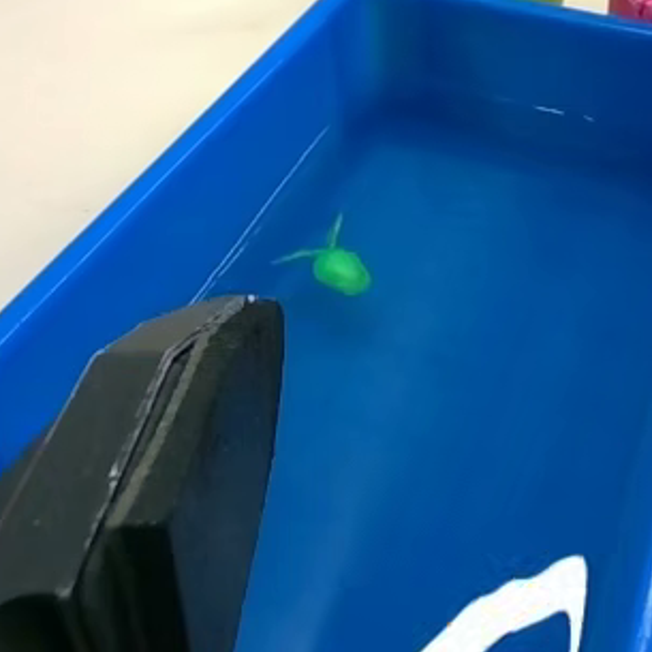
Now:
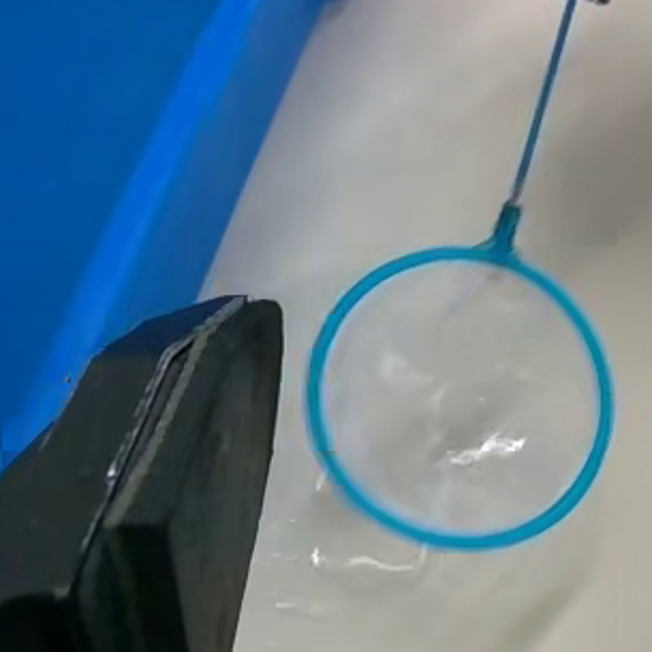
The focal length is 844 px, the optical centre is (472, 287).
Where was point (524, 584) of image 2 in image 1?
out of view
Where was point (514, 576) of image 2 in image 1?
out of view
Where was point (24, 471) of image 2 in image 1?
on the gripper
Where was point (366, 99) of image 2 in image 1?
out of view
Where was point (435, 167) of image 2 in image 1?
out of view
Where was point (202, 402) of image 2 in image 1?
on the gripper
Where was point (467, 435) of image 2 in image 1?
out of view
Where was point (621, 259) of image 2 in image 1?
out of view
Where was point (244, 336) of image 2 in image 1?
on the gripper
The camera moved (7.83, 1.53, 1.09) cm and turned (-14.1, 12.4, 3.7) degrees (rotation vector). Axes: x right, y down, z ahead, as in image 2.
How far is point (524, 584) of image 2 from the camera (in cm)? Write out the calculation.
Match in image 1: out of view, so can't triangulate
Depth ~ 23.4 cm
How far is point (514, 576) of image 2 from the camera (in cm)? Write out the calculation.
Match in image 1: out of view, so can't triangulate
Depth ~ 23.5 cm
